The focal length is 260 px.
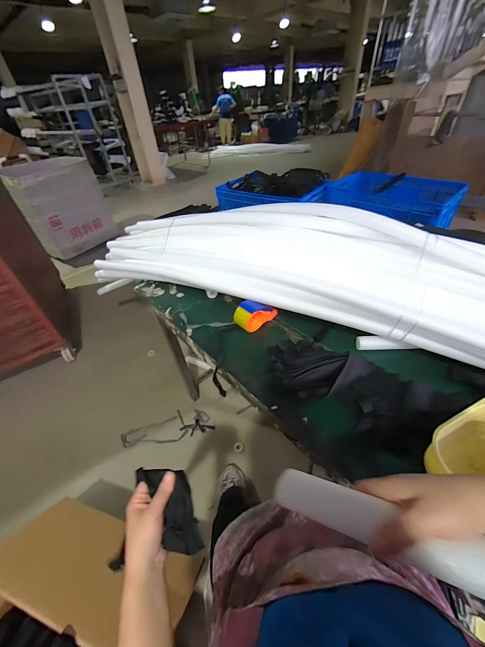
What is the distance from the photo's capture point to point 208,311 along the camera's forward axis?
1.028m

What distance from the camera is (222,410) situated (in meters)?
1.516

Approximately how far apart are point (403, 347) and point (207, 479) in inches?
41.40

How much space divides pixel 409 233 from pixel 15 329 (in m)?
2.079

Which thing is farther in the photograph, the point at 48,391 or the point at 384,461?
the point at 48,391

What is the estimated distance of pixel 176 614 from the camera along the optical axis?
0.681m

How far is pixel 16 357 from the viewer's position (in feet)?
5.562

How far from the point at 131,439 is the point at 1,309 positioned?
104.2 cm

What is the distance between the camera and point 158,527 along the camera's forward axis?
1.195ft

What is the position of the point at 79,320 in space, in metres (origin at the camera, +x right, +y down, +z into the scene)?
(-1.396, -0.025, 2.202)

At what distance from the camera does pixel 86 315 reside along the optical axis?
7.478 ft

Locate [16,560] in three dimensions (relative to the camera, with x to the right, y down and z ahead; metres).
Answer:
(-0.734, 0.769, 0.835)

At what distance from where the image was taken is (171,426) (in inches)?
57.92

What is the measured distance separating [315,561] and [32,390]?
211.5 cm

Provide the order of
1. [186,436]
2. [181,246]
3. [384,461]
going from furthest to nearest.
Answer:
[186,436] → [181,246] → [384,461]

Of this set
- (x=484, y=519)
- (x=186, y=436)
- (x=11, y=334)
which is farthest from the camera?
(x=11, y=334)

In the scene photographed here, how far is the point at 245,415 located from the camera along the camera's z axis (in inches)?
57.55

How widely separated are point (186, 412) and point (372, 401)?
1.146 meters

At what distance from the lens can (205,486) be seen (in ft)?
4.003

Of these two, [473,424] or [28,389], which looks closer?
[473,424]

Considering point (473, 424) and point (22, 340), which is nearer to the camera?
point (473, 424)

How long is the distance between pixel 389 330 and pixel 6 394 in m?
2.316

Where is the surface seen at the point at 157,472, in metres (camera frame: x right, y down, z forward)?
(-0.139, 0.243, 0.420)
